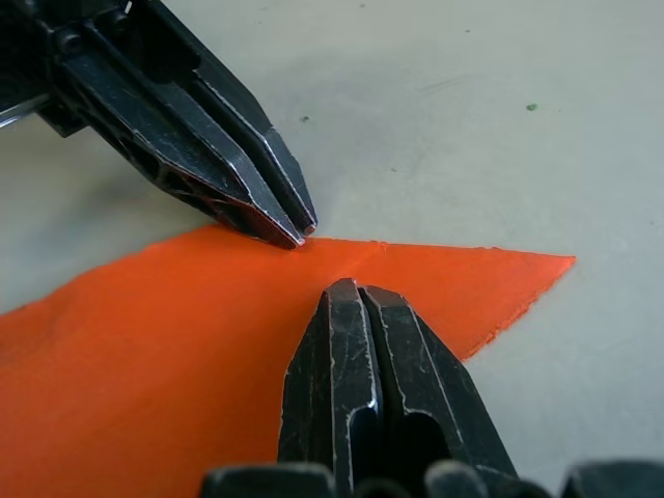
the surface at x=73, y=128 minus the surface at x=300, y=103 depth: -3.7 centimetres
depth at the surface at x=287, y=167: 11.4 centimetres
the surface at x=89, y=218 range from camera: 13.0 centimetres
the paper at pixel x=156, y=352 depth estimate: 10.2 centimetres
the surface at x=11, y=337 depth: 10.7 centimetres
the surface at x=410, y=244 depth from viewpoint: 11.7 centimetres
